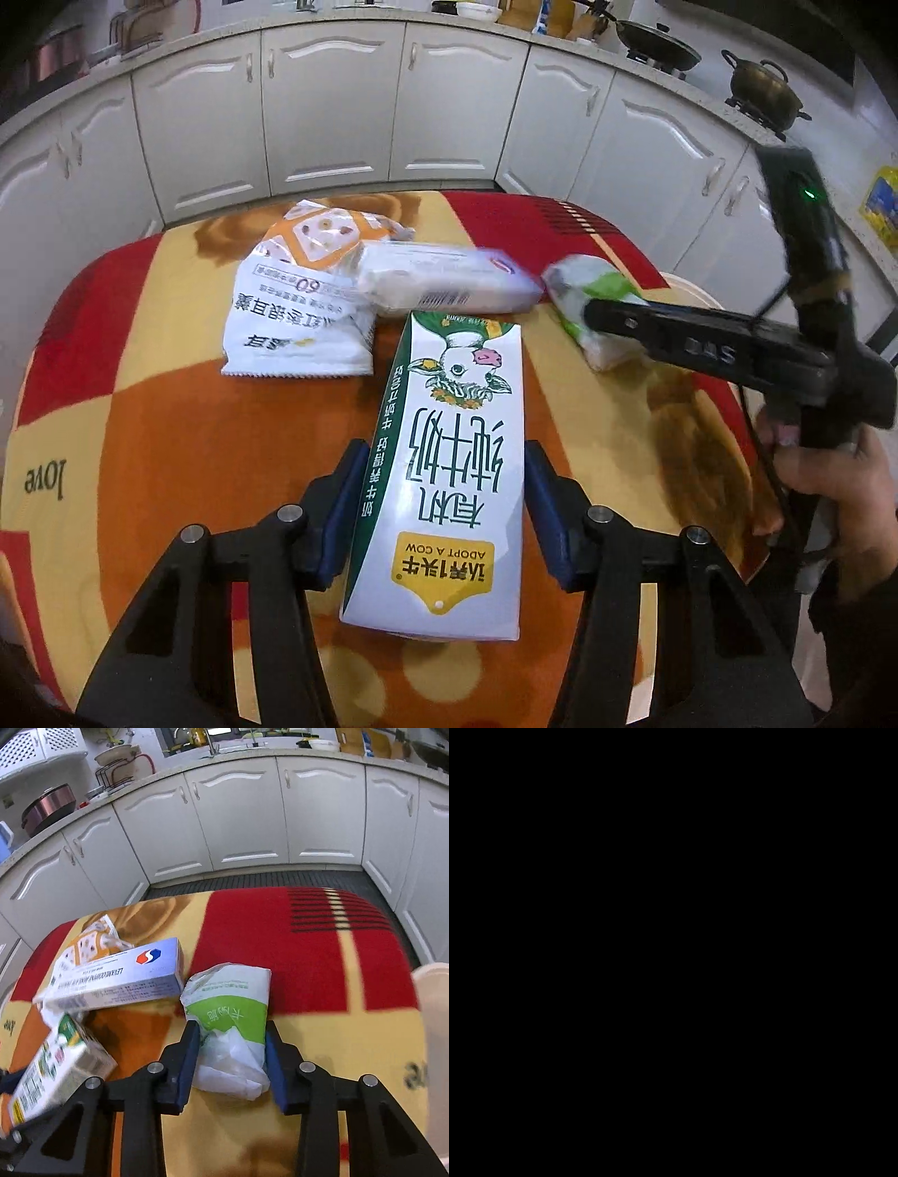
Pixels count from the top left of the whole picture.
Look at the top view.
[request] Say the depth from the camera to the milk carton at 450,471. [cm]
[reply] The milk carton at 450,471 sits about 9.7 cm away.
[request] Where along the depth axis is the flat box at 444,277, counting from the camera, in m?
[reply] I'd estimate 0.151 m.
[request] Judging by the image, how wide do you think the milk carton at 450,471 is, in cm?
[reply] The milk carton at 450,471: about 4.7 cm.
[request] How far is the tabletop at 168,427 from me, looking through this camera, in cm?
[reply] About 13.4 cm from the camera.
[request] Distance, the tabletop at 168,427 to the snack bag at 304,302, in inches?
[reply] Just about 3.9 in.
